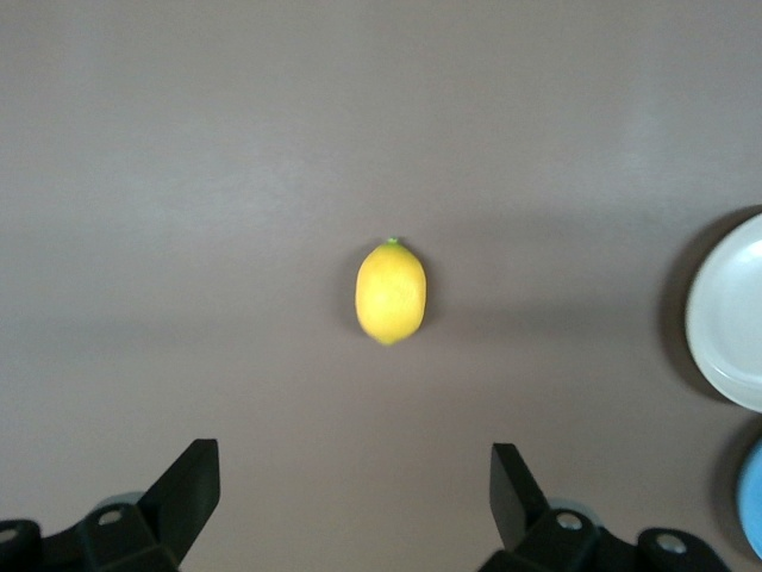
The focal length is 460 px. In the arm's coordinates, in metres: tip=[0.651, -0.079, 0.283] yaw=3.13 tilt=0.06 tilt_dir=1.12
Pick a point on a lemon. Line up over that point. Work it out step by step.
Lemon: at (389, 294)
Where the gripper would land: (379, 325)
Gap right in the image: about 0.009 m
Gap up in the image: about 0.027 m
Image right, in the arm's axes = (cos(yaw), sin(yaw)) = (cos(3.13), sin(3.13)) = (-1.000, 0.012)
Image up, in the arm's axes = (-sin(yaw), cos(yaw)) = (-0.012, -1.000)
Move = gap right * image right + gap up * image up = 0.009 * (-1.000, 0.012) + 0.027 * (-0.012, -1.000) = (-0.009, -0.027) m
Goal = tip + move = (0.651, -0.079) + (-0.009, -0.027) = (0.642, -0.106) m
Distance to move = sqrt((-0.009)^2 + (-0.027)^2) = 0.028 m
Already lined up (within 0.02 m)? 0.028 >= 0.02, so no
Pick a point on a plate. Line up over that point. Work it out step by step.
Plate: at (723, 312)
Where the gripper would land: (379, 325)
Gap right in the image: about 0.321 m
Gap up in the image: about -0.001 m
Image right, in the arm's axes = (cos(yaw), sin(yaw)) = (cos(3.13), sin(3.13)) = (-1.000, 0.012)
Image up, in the arm's axes = (-sin(yaw), cos(yaw)) = (-0.012, -1.000)
Move = gap right * image right + gap up * image up = 0.321 * (-1.000, 0.012) + (-0.001) * (-0.012, -1.000) = (-0.321, 0.005) m
Goal = tip + move = (0.651, -0.079) + (-0.321, 0.005) = (0.330, -0.074) m
Distance to move = sqrt((-0.321)^2 + 0.005^2) = 0.321 m
Already lined up (within 0.02 m)? 0.321 >= 0.02, so no
